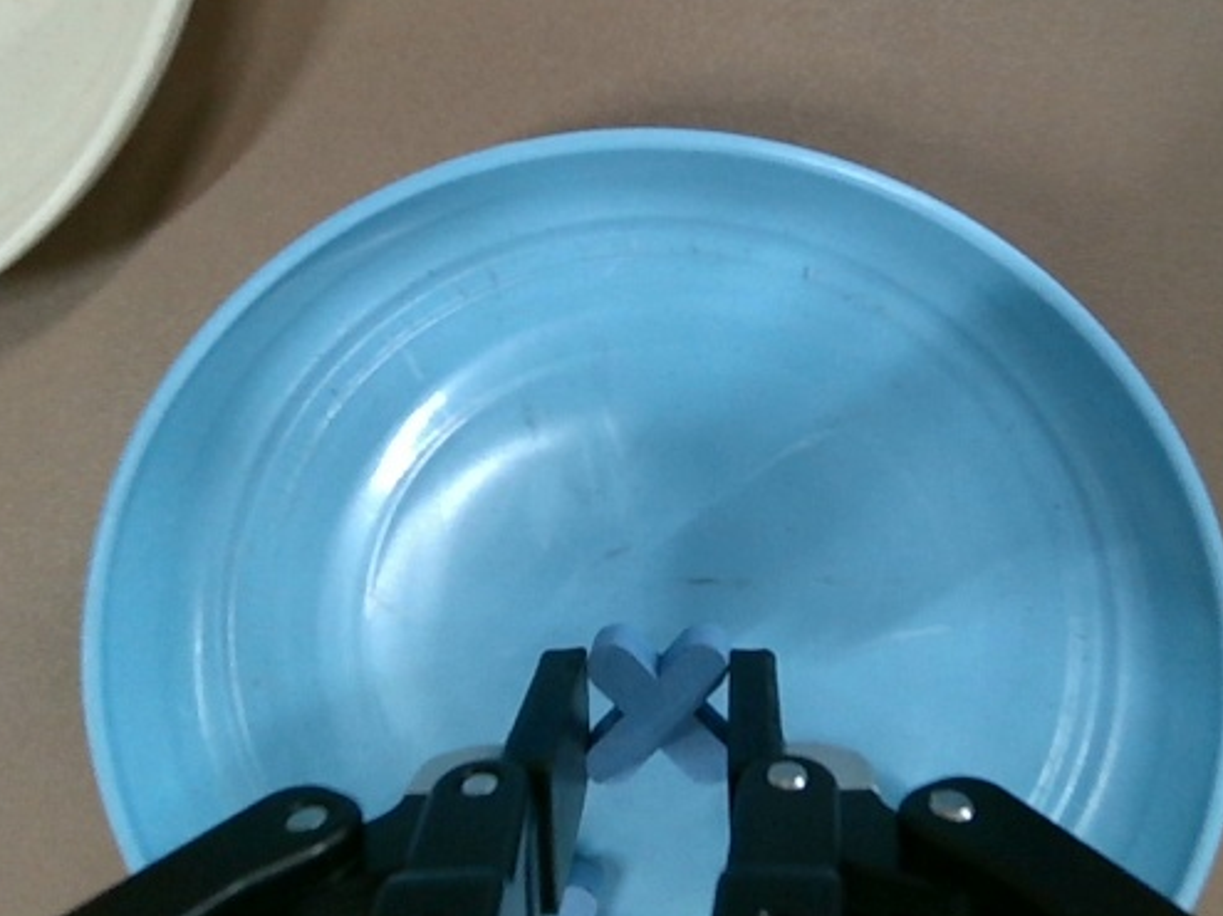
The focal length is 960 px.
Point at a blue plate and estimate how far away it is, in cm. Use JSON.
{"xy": [659, 380], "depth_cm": 17.7}
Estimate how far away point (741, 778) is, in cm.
11.7
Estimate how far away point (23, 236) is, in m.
0.151
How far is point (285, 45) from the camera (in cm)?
17.4
